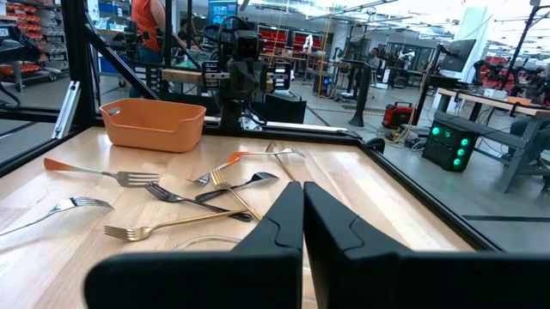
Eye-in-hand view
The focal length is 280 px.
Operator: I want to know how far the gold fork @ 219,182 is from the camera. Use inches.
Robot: approximately 19.5 inches
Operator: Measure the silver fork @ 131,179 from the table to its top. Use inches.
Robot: approximately 0.6 inches
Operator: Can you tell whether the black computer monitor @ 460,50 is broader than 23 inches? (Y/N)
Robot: N
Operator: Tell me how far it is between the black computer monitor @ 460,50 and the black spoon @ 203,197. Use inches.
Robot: approximately 189.5 inches
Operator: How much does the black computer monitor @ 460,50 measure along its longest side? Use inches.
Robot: approximately 18.5 inches
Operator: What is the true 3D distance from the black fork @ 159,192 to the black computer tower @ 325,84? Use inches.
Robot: approximately 208.5 inches
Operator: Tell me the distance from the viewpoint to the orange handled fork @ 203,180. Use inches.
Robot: approximately 19.5 inches
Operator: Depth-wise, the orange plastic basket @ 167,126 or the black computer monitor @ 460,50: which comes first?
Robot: the orange plastic basket
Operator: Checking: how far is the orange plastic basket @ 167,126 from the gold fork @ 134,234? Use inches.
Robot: approximately 16.4 inches
